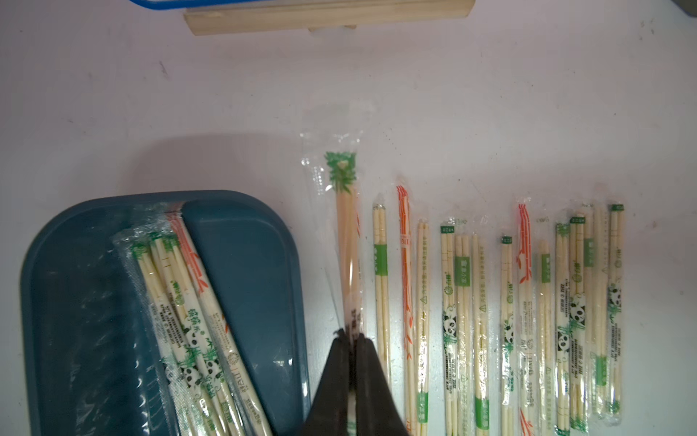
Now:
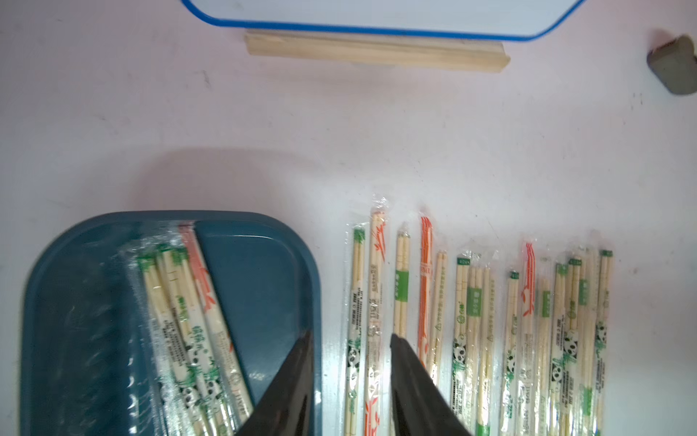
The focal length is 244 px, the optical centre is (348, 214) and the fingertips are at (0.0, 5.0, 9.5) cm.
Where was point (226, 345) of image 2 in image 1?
[222, 326]
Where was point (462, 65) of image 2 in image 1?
[419, 11]
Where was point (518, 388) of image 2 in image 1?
[519, 360]
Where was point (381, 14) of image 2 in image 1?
out of view
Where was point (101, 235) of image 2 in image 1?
[93, 227]
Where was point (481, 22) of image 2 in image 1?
out of view
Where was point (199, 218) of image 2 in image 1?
[182, 199]
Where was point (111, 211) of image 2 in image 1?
[95, 198]
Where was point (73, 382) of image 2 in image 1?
[80, 364]
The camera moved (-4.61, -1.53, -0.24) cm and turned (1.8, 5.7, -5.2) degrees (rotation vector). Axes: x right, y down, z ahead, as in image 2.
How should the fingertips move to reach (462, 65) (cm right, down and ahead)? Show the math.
In image 1: (419, 11)
Lens distortion: small
Without the rotation = (419, 11) rotated by (-1.8, -5.7, 5.2) degrees = (409, 34)
Disparity in x = 409 - 462 = -53 px
Pixels from centre = 409 - 348 = 61 px
Depth = (focal length × move right - pixels from centre × move ahead) / disparity = (244 × (-4.61) - 61 × (-0.24)) / (-53) = (-1124.84 - (-14.64)) / (-53) = -1110.2 / (-53) = 20.9 cm
Right of the camera ≈ 9.8 cm
Down from the camera ≈ -12.0 cm
Offset = (right, down, depth) - fingertips = (9.8, -12.0, 20.9) - (0.0, 5.0, 9.5) = (9.8, -17.0, 11.4) cm
Is that point where the fingertips would close? no
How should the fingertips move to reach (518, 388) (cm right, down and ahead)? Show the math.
In image 1: (519, 360)
Lens distortion: small
Without the rotation = (519, 360) rotated by (-1.8, -5.7, 5.2) degrees = (475, 375)
Disparity in x = 475 - 518 = -43 px
Pixels from centre = 475 - 348 = 127 px
Depth = (focal length × move right - pixels from centre × move ahead) / disparity = (244 × (-4.61) - 127 × (-0.24)) / (-43) = (-1124.84 - (-30.48)) / (-43) = -1094.36 / (-43) = 25.5 cm
Right of the camera ≈ 17.8 cm
Down from the camera ≈ 17.1 cm
Offset = (right, down, depth) - fingertips = (17.8, 17.1, 25.5) - (0.0, 5.0, 9.5) = (17.8, 12.1, 16.0) cm
Is that point where the fingertips would close? no
